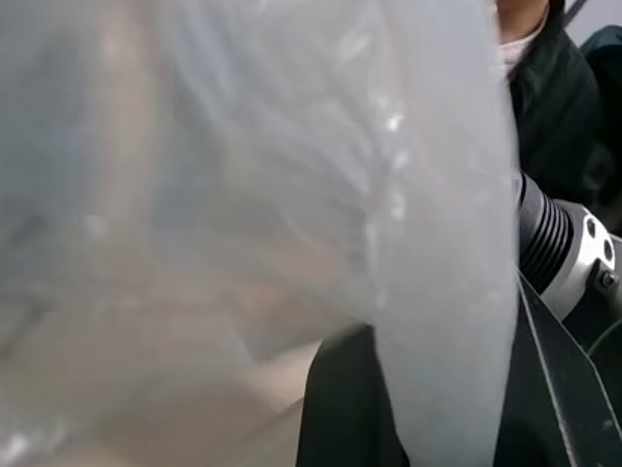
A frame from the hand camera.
**Question:** is the camera less than 20 inches away from the surface at (x=582, y=80)
**Answer:** No

**Question:** Please tell me the depth of the surface at (x=485, y=424) as seen from the camera.
**Answer:** 2.5 inches

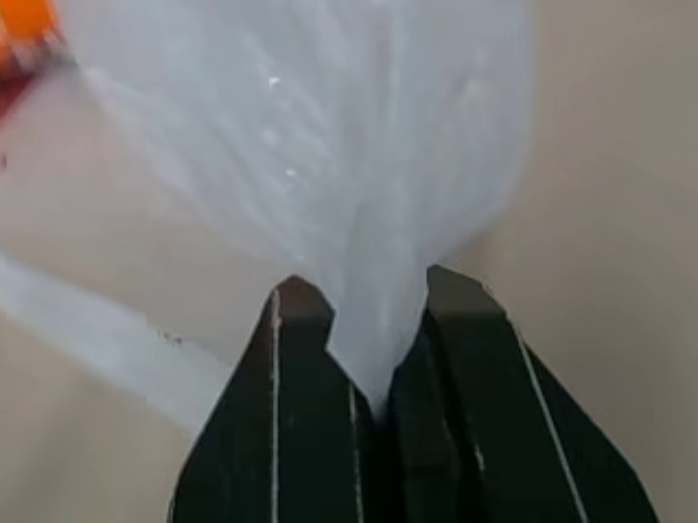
**Question:** is the camera less than 5.1 inches away from the surface at (x=254, y=377)
**Answer:** Yes

**Question:** Please tell me the depth of the surface at (x=556, y=493) as seen from the camera.
**Answer:** 2.5 inches

